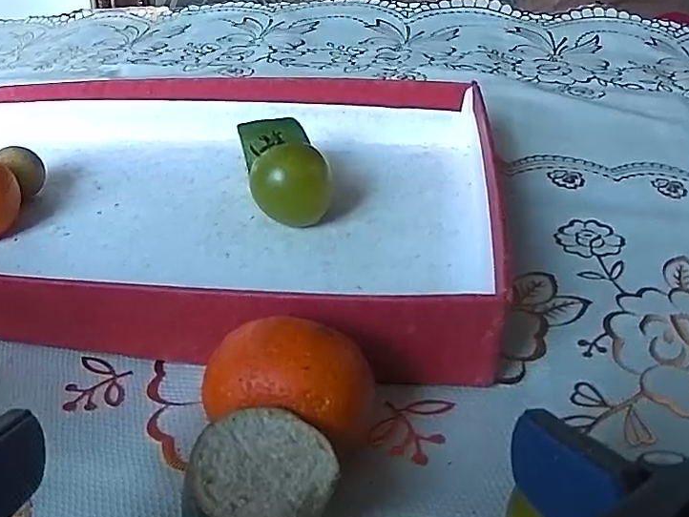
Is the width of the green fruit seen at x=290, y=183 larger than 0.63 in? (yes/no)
yes
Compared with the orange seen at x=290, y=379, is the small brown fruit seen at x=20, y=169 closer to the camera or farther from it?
farther
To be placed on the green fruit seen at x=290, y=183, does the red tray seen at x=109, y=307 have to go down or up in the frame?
up
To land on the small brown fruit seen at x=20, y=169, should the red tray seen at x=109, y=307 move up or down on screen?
up
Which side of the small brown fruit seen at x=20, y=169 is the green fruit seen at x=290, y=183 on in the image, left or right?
right
